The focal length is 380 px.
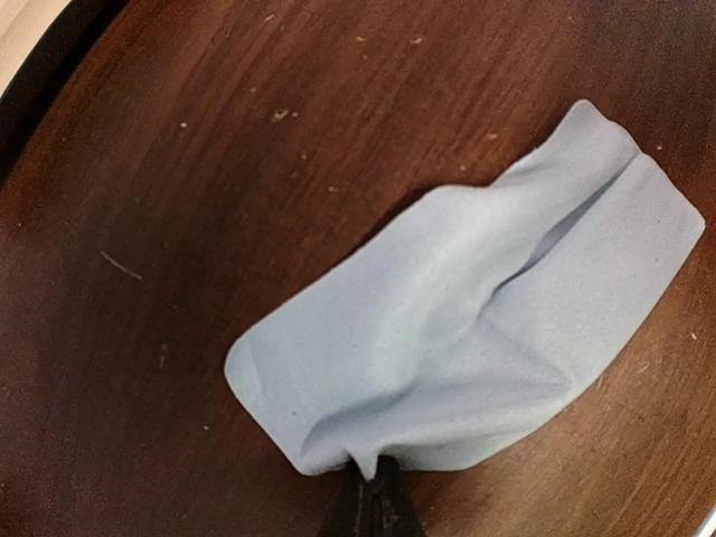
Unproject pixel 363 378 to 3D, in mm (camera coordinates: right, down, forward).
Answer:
(-1, 24, 89)

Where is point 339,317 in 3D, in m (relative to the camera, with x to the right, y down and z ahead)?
(-0.007, 0.009, 0.090)

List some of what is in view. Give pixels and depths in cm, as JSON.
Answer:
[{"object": "light-blue cloth", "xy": [470, 337], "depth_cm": 8.6}]

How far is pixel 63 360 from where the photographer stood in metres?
0.10

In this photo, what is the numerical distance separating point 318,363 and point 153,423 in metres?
0.06

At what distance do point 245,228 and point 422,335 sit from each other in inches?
2.07

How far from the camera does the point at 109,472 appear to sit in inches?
3.81

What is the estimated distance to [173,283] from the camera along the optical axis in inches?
3.76

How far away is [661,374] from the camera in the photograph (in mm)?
93

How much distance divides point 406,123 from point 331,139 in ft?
0.07

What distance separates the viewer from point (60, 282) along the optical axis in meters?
0.10

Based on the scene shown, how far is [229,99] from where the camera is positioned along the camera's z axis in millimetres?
95

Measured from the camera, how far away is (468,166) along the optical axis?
0.09 m

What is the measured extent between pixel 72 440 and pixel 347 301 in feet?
0.37

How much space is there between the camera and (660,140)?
92mm
